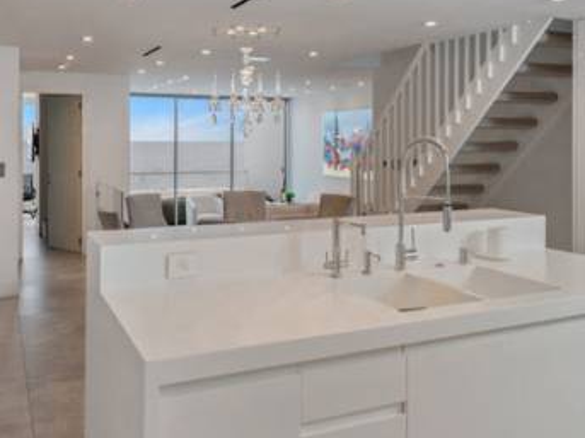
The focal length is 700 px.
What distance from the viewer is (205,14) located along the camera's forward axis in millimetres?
4962

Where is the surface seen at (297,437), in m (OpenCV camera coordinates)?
(0.01, 0.55, 1.75)

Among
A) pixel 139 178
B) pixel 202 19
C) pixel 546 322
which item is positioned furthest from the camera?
pixel 139 178

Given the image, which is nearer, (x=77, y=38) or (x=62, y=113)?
(x=77, y=38)

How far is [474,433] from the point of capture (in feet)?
6.60

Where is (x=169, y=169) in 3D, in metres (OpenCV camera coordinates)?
(-2.28, -0.90, 13.40)

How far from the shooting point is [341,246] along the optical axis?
272cm

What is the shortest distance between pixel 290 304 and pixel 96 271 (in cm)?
69

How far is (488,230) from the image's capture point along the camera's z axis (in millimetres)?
3003

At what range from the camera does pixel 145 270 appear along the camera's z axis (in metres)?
2.39

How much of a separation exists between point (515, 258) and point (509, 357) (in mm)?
997

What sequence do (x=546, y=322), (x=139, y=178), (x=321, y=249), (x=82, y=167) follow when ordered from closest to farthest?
(x=546, y=322) → (x=321, y=249) → (x=82, y=167) → (x=139, y=178)

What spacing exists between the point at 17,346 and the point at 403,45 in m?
4.01

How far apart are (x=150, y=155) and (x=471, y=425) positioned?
1182 cm

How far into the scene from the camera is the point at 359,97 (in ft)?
40.1

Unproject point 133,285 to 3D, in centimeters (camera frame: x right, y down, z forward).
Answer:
(-53, 23, 237)

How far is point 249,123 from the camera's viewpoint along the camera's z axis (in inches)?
306

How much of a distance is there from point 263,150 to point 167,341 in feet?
41.7

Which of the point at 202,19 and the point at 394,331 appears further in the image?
the point at 202,19

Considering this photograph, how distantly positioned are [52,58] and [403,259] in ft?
19.9

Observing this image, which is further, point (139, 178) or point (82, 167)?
point (139, 178)

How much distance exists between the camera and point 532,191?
6.28 meters

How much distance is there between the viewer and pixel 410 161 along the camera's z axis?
6553 millimetres
